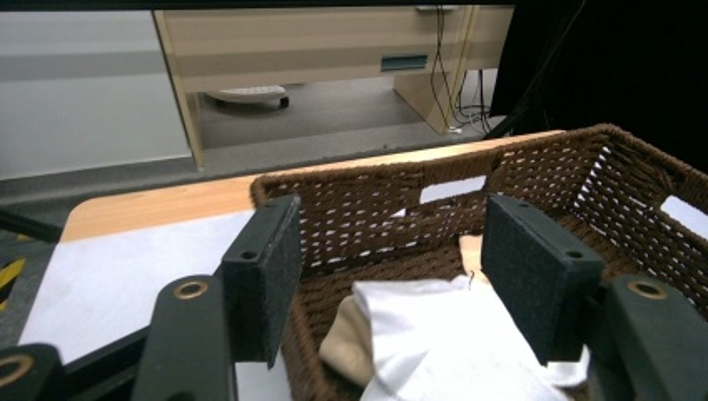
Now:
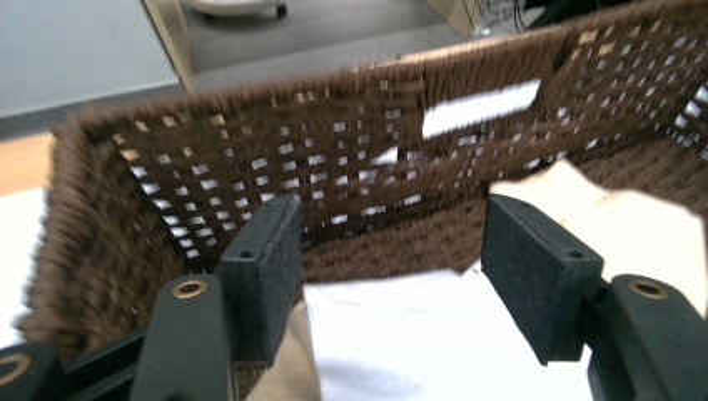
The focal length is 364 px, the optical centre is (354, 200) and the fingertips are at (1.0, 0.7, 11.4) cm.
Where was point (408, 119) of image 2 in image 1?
[412, 192]
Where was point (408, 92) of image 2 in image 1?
[414, 178]
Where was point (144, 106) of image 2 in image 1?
[290, 176]
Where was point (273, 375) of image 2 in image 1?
[335, 339]
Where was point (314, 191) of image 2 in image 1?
[357, 231]
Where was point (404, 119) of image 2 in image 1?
[411, 192]
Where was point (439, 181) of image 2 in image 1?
[428, 231]
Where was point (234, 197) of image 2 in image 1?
[312, 231]
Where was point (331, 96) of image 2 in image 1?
[375, 177]
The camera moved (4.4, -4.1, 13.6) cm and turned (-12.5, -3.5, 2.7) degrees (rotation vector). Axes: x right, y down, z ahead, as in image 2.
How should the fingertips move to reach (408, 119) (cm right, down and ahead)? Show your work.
Match in image 1: (412, 192)
Lens distortion: small
With the camera's turn undone = (412, 192) rotated by (12.5, 3.5, -2.7) degrees = (435, 107)
Disparity in x = 435 - 408 = 27 px
Pixels from centre = 435 - 354 = 81 px
Depth = (focal length · move right - pixels from centre · move ahead) / disparity = (364 · 4.4 - 81 · 13.6) / 27 = (1601.6 - 1101.6) / 27 = 500 / 27 = 18.5 cm
Right of the camera = (x - centre x) · depth / focal length = (408 - 354) · 18.5 / 364 = 2.7 cm
Down from the camera = (y - centre y) · depth / focal length = (119 - 200) · 18.5 / 364 = -4.1 cm
From the fingertips = (right, down, depth) - fingertips = (2.7, -4.1, 18.5) - (1.0, 0.7, 11.4) = (1.7, -4.8, 7.1) cm
Would closing now pinch that exact spot? no
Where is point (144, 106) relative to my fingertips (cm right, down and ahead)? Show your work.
Match in image 1: (290, 176)
Lens distortion: small
With the camera's turn undone = (290, 176) rotated by (12.5, 3.5, -2.7) degrees = (308, 97)
Disparity in x = 308 - 144 = 164 px
Pixels from centre = 308 - 354 = -46 px
Depth = (focal length · move right - pixels from centre · move ahead) / disparity = (364 · 4.4 - (-46) · 13.6) / 164 = (1601.6 - (-625.6)) / 164 = 2227.2 / 164 = 13.6 cm
Right of the camera = (x - centre x) · depth / focal length = (144 - 354) · 13.6 / 364 = -7.8 cm
Down from the camera = (y - centre y) · depth / focal length = (106 - 200) · 13.6 / 364 = -3.5 cm
From the fingertips = (right, down, depth) - fingertips = (-7.8, -3.5, 13.6) - (1.0, 0.7, 11.4) = (-8.8, -4.2, 2.2) cm
Would closing now pinch that exact spot? no
